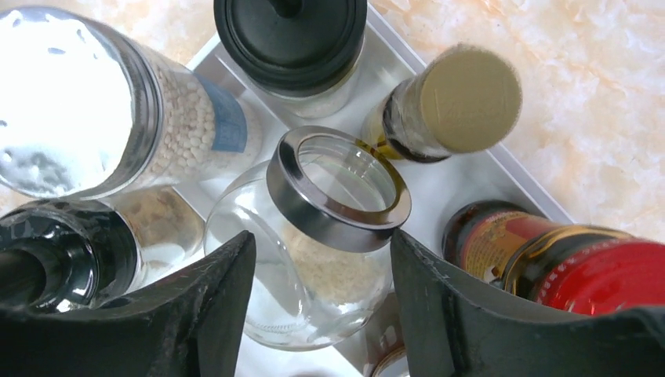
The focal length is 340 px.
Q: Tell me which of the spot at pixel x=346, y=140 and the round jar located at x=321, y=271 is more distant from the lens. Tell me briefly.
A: That's the spot at pixel x=346, y=140.
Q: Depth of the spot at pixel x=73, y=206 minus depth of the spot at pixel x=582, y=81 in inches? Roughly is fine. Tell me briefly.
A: Approximately -4 inches.
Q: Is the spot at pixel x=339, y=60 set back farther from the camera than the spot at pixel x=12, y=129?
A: Yes.
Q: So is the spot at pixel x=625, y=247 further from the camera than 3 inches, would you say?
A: Yes.
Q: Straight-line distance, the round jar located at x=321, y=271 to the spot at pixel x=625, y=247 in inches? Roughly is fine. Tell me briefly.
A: My estimate is 4 inches.
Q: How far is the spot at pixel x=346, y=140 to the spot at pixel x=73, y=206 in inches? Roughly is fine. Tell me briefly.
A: ~5 inches
